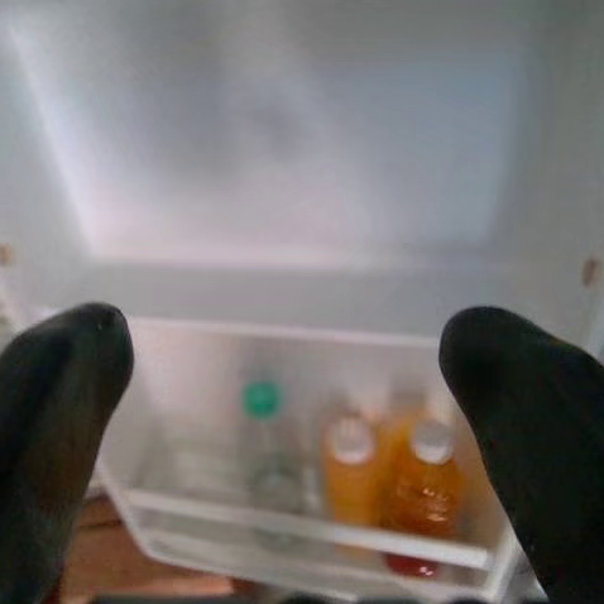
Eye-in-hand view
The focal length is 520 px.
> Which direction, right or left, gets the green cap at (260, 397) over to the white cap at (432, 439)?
Right.
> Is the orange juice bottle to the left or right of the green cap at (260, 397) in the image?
Right.
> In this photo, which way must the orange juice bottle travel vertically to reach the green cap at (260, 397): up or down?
Up.
